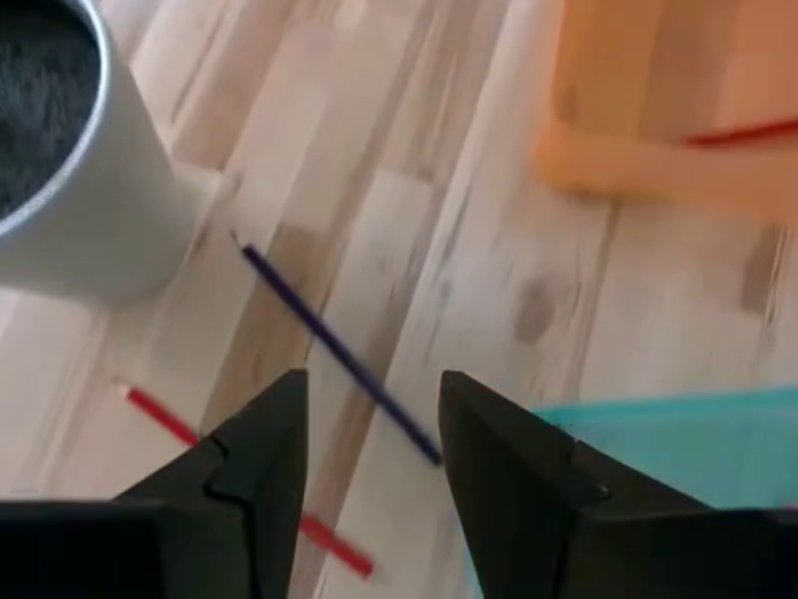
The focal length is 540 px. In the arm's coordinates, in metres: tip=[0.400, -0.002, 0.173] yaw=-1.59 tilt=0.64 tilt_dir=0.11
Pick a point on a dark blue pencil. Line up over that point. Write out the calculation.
Dark blue pencil: at (369, 383)
Where the gripper would land: (389, 436)
Offset right in the image ~ -0.010 m
Offset up in the image ~ 0.028 m
Image right, in the arm's axes = (cos(yaw), sin(yaw)) = (cos(-1.59), sin(-1.59)) = (-0.019, -1.000)
Image up, in the arm's axes = (-sin(yaw), cos(yaw)) = (1.000, -0.019)
Move = offset right * image right + offset up * image up = -0.010 * (-0.019, -1.000) + 0.028 * (1.000, -0.019) = (0.028, 0.009) m
Goal = tip + move = (0.400, -0.002) + (0.028, 0.009) = (0.428, 0.007) m
Length of the move = sqrt(0.028**2 + 0.009**2) = 0.029 m
Lined up before the move (within 0.02 m)? 0.029 >= 0.02, so no
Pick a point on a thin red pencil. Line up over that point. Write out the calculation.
Thin red pencil: at (315, 529)
Where the gripper would land: (389, 436)
Offset right in the image ~ -0.039 m
Offset up in the image ~ -0.047 m
Image right, in the arm's axes = (cos(yaw), sin(yaw)) = (cos(-1.59), sin(-1.59)) = (-0.019, -1.000)
Image up, in the arm's axes = (-sin(yaw), cos(yaw)) = (1.000, -0.019)
Move = offset right * image right + offset up * image up = -0.039 * (-0.019, -1.000) + (-0.047) * (1.000, -0.019) = (-0.046, 0.040) m
Goal = tip + move = (0.400, -0.002) + (-0.046, 0.040) = (0.354, 0.038) m
Length of the move = sqrt((-0.046)**2 + 0.040**2) = 0.061 m
Lined up before the move (within 0.02 m)? 0.061 >= 0.02, so no
